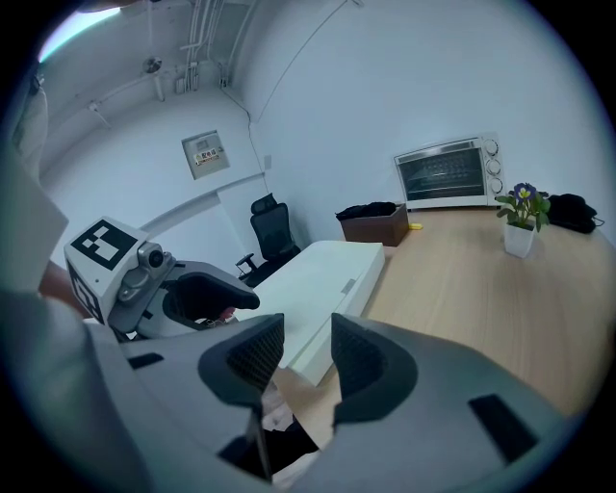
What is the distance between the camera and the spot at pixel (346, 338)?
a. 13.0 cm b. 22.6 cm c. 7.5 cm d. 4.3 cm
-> c.
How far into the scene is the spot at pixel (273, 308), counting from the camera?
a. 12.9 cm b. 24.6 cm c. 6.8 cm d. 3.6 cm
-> b.
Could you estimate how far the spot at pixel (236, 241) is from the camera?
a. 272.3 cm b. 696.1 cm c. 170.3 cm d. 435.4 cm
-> c.
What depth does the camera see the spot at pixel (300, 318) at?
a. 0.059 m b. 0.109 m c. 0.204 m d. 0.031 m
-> c.
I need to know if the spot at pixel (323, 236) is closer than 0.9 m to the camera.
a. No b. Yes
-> a.
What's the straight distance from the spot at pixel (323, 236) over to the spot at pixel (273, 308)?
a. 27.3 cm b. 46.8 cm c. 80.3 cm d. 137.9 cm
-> d.
